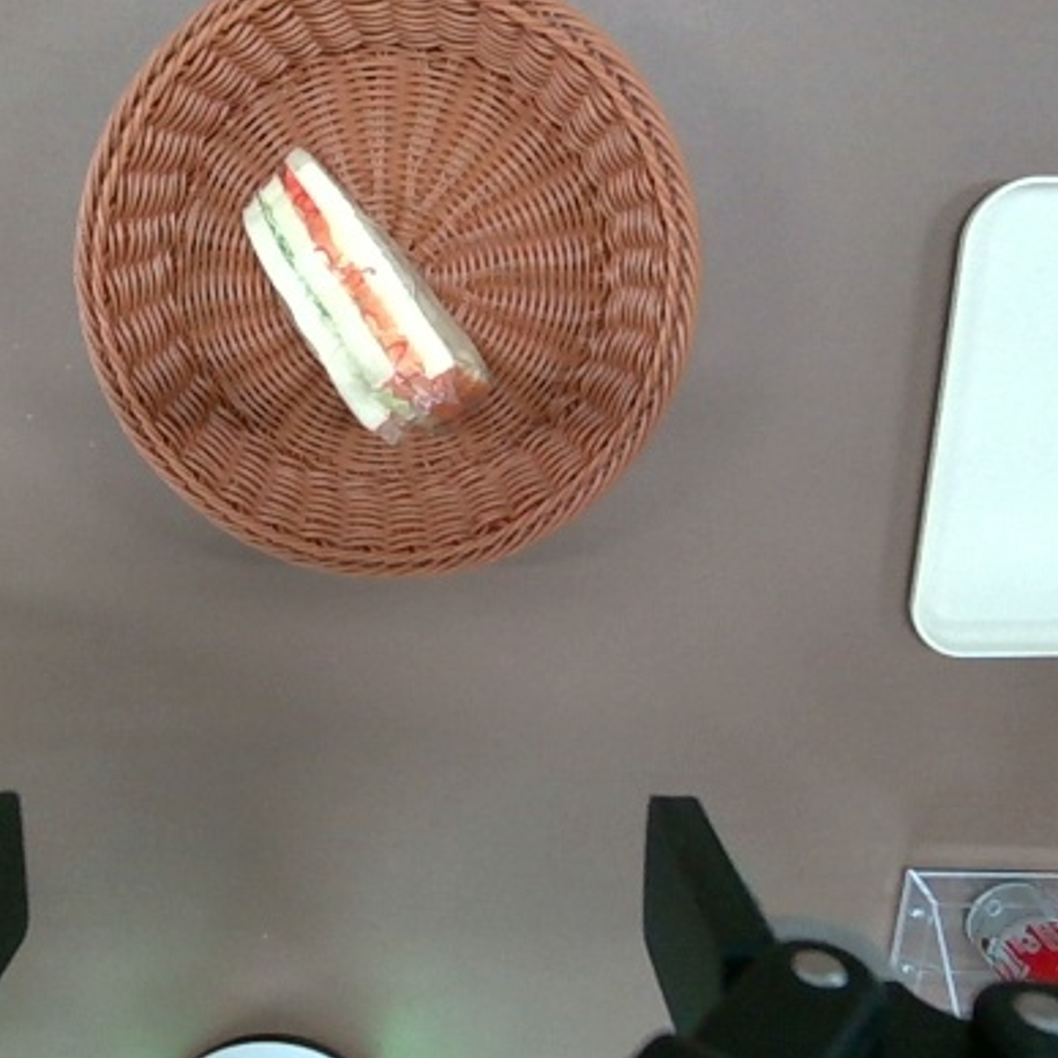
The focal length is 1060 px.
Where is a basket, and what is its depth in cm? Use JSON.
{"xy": [464, 104], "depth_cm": 51.2}
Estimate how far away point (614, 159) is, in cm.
49.9
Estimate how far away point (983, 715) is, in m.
0.623
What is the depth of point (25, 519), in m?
0.587
